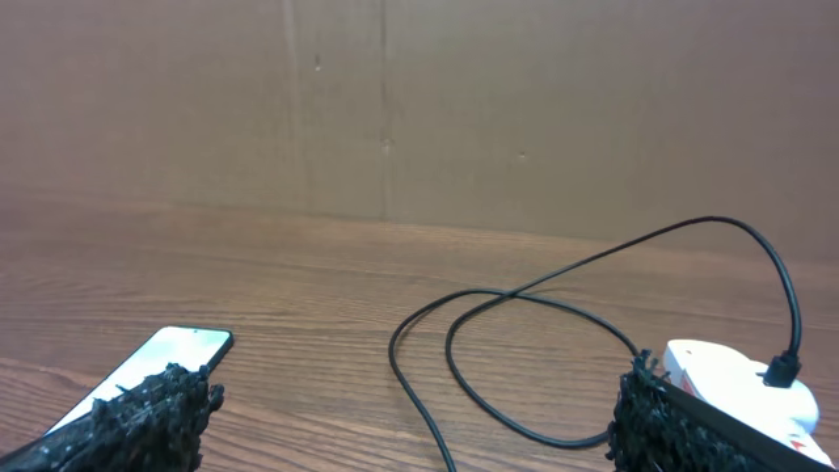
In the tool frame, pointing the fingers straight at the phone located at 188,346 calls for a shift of 20.6 centimetres left and 17.8 centimetres down.
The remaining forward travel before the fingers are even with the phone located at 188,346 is 23.0 centimetres.
